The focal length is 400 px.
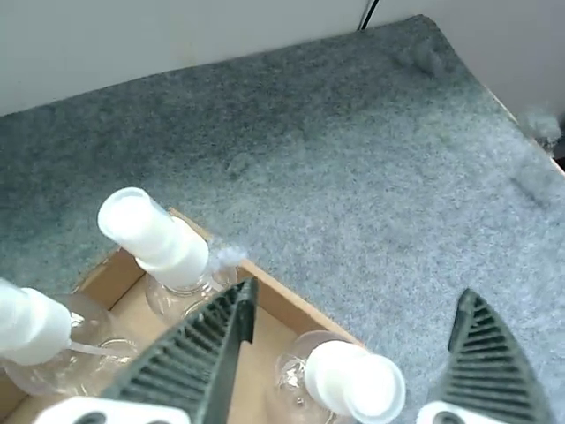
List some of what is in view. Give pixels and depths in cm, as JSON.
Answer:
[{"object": "plain white wall", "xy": [177, 36], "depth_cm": 33.4}]

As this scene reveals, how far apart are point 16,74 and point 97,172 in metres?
0.095

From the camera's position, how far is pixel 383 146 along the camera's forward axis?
0.343m

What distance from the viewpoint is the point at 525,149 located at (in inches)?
13.93

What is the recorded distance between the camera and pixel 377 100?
36.8 centimetres

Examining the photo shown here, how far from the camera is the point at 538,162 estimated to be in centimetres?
34.5

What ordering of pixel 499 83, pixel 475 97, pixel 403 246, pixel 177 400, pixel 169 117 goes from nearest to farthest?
1. pixel 177 400
2. pixel 403 246
3. pixel 169 117
4. pixel 475 97
5. pixel 499 83

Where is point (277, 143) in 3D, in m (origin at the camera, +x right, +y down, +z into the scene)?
(-0.013, -0.058, 0.334)

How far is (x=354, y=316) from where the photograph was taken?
0.269m

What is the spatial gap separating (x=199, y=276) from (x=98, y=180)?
191 millimetres

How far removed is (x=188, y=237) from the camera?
0.146 metres

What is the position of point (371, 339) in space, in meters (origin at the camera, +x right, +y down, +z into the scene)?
(0.051, 0.084, 0.262)

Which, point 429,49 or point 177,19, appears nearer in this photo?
point 177,19

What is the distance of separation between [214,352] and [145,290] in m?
0.186

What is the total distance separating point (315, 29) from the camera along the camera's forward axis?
38.8 cm

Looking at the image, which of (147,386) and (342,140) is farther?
(342,140)

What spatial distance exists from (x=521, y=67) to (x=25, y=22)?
23.15 inches

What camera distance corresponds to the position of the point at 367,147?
0.341 metres
